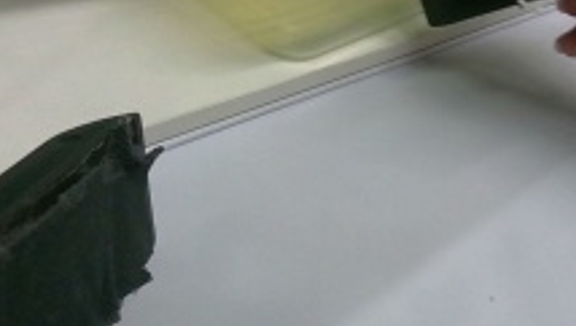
the surface at (x=257, y=262) distance from viewpoint	18.1 centimeters.
the surface at (x=170, y=297) ↔ the surface at (x=1, y=230) distance	10.8 centimeters.
measured depth of the surface at (x=170, y=297)	16.9 centimeters.
range the surface at (x=205, y=203) to the surface at (x=283, y=60)	7.1 centimeters.
point-to-point distance the surface at (x=17, y=141)–the surface at (x=397, y=181)	12.5 centimeters.
